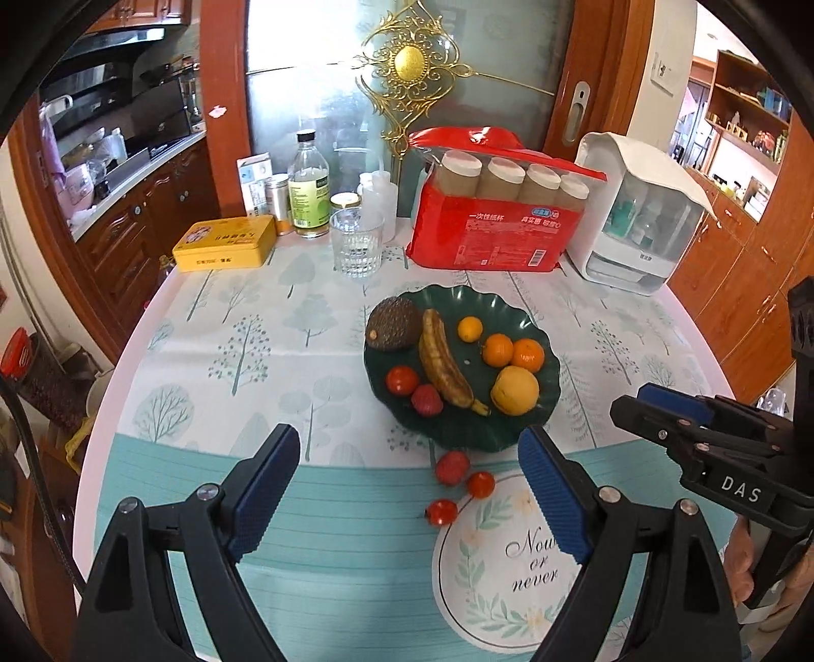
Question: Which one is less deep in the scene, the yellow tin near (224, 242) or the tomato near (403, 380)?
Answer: the tomato

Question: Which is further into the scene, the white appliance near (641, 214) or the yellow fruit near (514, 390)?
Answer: My answer is the white appliance.

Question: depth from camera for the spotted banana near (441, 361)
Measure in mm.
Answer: I'd say 333mm.

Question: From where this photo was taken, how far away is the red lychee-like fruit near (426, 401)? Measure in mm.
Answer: It's roughly 311mm from the lens.

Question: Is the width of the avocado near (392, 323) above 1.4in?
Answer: Yep.

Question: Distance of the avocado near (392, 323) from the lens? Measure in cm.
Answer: 33.3cm.

